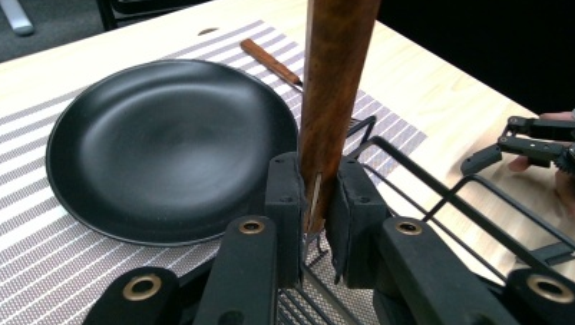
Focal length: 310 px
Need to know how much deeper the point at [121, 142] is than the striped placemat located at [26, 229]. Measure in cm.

4.8

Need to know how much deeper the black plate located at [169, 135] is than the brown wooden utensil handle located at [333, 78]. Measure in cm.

23.0

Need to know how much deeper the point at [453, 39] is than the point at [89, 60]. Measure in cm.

21.3

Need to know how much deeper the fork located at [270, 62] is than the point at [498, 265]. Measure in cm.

11.0

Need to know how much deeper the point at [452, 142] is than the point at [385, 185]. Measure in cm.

4.7

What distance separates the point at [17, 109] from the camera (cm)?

30.1

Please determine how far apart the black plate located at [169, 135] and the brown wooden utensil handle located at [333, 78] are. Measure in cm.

26.0

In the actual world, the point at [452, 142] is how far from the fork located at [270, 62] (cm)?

23.2

